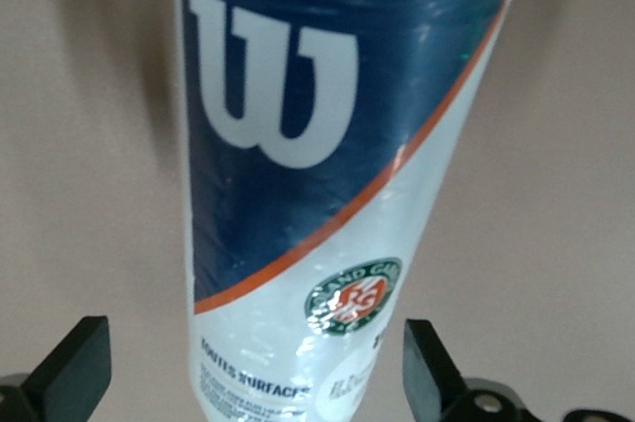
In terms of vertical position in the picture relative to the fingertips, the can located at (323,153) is further up.
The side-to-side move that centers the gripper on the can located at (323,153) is 2 centimetres right.
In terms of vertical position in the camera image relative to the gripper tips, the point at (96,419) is further down.
